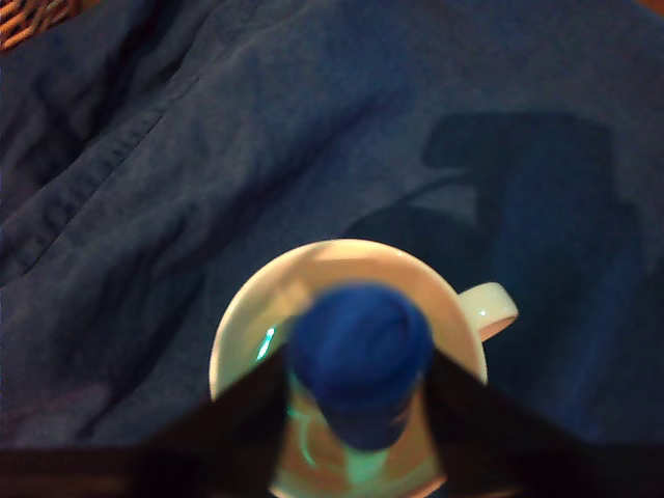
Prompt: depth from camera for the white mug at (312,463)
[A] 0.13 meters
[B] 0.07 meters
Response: A

